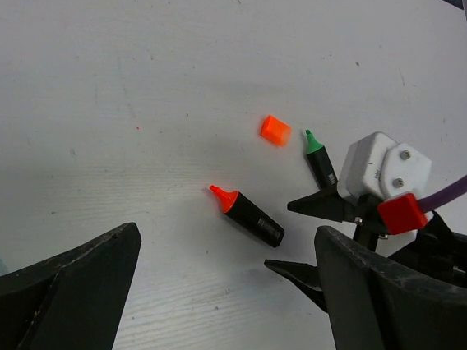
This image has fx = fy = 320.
Compute the depth of the orange cap seen at column 275, row 131 in camera coordinates. Roughly is fine.
Answer: 36 centimeters
Set the gripper width for the orange cap seen at column 275, row 131: how wide is it? Roughly is fine.
Answer: 3 centimeters
How far off is the green-tipped marker seen at column 317, row 155 from whoever took this picture? Roughly is fine.
Answer: 39 centimeters
